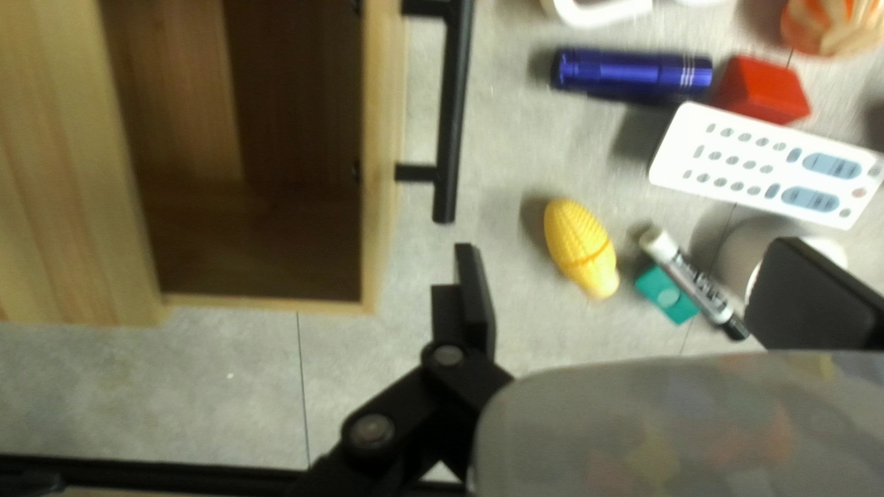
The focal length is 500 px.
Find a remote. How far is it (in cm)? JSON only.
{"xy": [738, 159], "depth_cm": 30.0}
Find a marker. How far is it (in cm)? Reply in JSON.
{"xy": [658, 244], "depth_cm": 34.4}
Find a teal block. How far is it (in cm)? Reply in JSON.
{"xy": [655, 285], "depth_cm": 35.2}
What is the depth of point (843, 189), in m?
0.317
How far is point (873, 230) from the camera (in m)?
0.350
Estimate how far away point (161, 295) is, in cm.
19.1
